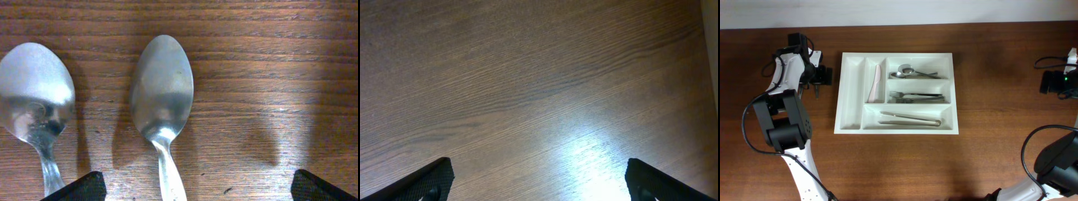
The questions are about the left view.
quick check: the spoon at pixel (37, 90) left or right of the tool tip left
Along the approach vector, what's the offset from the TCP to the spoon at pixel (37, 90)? approx. 6 mm
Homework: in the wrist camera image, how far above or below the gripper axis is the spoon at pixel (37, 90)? up: 43 mm
